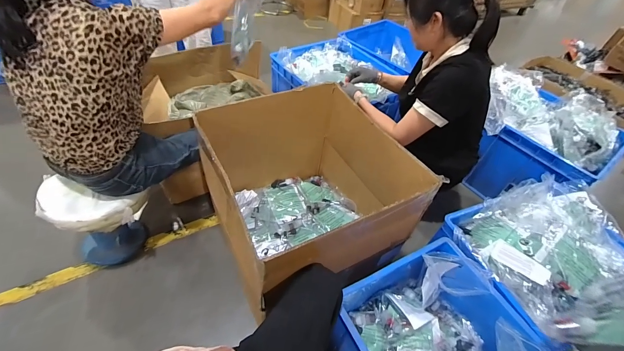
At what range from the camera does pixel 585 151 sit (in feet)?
4.190

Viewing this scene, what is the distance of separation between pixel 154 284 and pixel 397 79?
1.227 metres

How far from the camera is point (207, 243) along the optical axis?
123.9cm

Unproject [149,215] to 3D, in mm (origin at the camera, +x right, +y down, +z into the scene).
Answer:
(-686, 170, 1229)

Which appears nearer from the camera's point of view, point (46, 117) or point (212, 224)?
point (46, 117)

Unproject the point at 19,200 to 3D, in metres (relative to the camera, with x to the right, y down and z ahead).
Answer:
(-1.340, 0.112, 1.336)

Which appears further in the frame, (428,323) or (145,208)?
(145,208)

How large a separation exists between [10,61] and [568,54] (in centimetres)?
264.5

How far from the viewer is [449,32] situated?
0.871 metres

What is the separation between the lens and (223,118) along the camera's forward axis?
3.074 feet

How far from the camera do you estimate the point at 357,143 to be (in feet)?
3.458

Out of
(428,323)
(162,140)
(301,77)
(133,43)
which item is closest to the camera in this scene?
(133,43)

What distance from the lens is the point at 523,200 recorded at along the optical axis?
105.6 cm

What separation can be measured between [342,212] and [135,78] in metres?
0.867

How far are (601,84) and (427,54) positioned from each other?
1289 millimetres

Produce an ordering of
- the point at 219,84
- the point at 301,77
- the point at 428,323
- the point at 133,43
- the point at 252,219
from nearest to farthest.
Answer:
1. the point at 133,43
2. the point at 428,323
3. the point at 252,219
4. the point at 301,77
5. the point at 219,84

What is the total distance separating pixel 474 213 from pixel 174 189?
46.56 inches

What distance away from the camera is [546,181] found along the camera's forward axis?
106.3 centimetres

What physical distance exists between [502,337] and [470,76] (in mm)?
725

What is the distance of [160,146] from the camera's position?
965mm

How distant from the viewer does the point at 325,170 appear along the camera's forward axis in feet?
4.691

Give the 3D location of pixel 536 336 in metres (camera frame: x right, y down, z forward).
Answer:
(0.554, 0.400, 0.724)

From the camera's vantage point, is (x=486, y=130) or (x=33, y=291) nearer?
(x=33, y=291)
